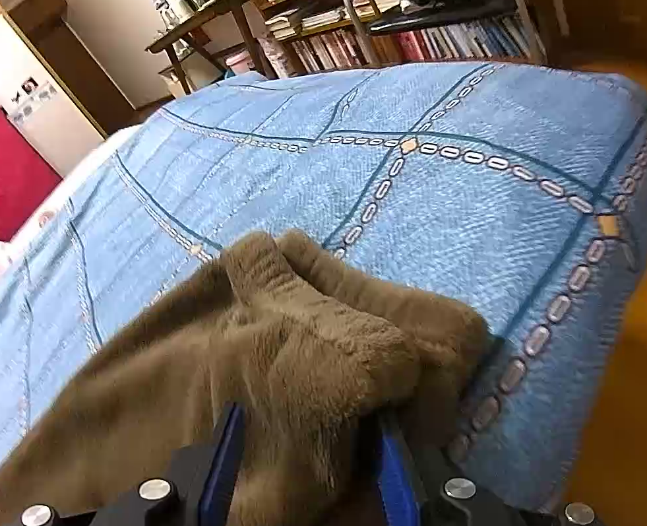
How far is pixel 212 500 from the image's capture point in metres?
0.071

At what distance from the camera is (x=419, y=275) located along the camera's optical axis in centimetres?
18.4

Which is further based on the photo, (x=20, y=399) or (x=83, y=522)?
(x=20, y=399)

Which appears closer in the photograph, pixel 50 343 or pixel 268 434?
pixel 268 434

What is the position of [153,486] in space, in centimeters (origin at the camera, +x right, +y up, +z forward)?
(-3.5, -4.5, 6.9)

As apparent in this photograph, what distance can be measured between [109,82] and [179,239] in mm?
6215

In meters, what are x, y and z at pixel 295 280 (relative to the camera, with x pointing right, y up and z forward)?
(-0.012, -0.007, 0.172)

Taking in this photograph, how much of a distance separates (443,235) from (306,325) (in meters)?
0.089

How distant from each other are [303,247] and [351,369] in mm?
99

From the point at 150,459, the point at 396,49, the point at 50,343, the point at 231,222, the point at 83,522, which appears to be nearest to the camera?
the point at 83,522

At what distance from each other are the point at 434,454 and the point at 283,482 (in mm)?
51

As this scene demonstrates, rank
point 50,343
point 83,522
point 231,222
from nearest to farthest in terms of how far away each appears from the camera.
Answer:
point 83,522 → point 231,222 → point 50,343

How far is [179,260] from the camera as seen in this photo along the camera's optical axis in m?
0.334

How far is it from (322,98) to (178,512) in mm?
410

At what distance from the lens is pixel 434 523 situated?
0.066 metres

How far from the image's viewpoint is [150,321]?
7.85 inches

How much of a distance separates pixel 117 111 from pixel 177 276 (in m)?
6.143

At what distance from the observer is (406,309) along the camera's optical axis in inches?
5.86

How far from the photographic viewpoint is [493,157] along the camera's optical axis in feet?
0.638

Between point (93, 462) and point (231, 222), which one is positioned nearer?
point (93, 462)

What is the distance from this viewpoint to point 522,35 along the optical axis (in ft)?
4.632

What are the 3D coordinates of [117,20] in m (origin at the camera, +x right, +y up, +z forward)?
(-2.215, 2.801, 3.525)

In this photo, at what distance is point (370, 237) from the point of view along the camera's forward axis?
221 millimetres
